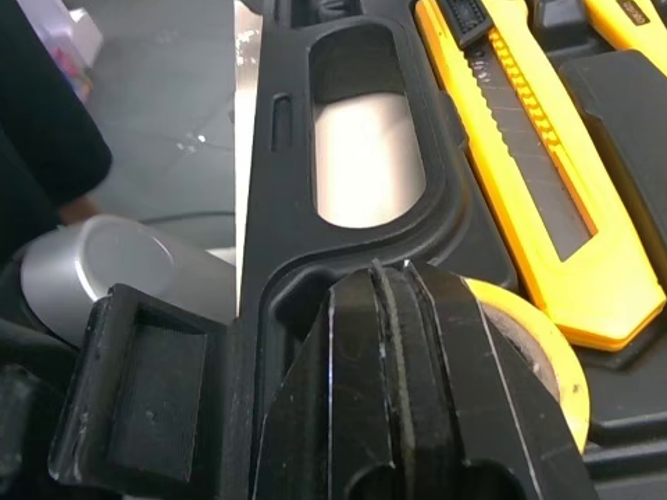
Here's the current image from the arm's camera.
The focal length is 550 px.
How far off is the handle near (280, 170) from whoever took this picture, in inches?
4.8
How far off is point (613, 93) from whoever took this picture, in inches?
4.7
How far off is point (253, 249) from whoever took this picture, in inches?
4.3
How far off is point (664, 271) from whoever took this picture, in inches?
3.7
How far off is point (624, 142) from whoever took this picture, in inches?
4.3
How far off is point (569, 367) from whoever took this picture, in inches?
3.3
